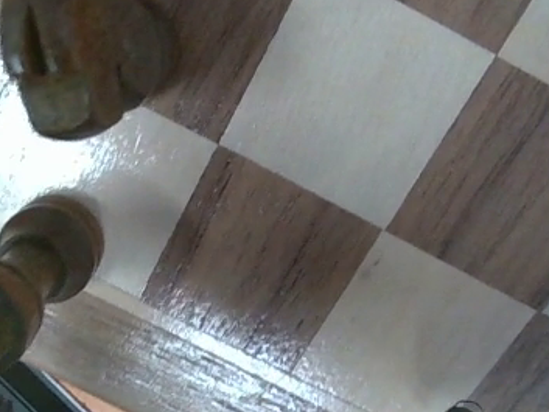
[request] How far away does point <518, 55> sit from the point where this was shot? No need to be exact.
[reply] 4 inches.
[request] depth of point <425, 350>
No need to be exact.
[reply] 4 inches.
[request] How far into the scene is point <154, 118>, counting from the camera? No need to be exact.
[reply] 4 inches.
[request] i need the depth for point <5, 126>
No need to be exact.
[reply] 4 inches.
